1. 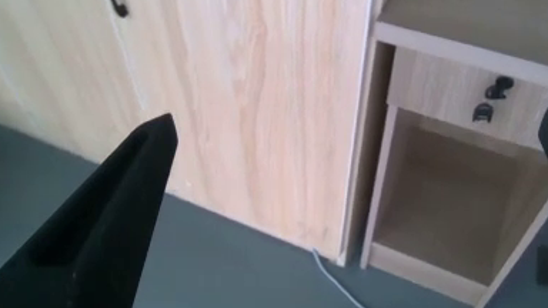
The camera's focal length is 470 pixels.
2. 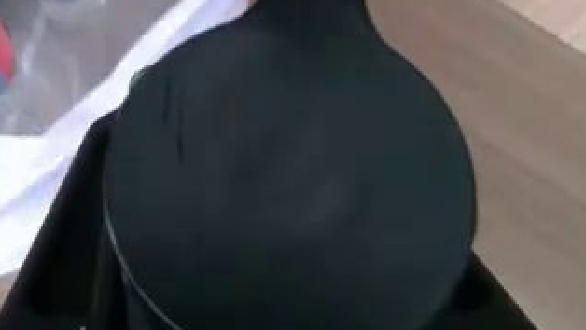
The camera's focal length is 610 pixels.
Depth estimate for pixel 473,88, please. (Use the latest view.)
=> around 50.0 centimetres
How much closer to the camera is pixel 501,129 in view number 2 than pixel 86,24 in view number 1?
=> 29.9 centimetres
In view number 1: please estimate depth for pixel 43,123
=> around 112.2 centimetres
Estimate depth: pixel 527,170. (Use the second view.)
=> around 49.1 centimetres
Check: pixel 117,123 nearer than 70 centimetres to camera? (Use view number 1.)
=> no
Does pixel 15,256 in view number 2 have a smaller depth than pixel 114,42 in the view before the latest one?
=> yes
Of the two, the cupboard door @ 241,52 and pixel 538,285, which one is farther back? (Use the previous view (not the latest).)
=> pixel 538,285
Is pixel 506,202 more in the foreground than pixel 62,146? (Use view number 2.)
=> no
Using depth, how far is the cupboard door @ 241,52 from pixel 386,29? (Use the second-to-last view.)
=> around 22.3 centimetres
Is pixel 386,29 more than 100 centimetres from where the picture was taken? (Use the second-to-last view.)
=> no
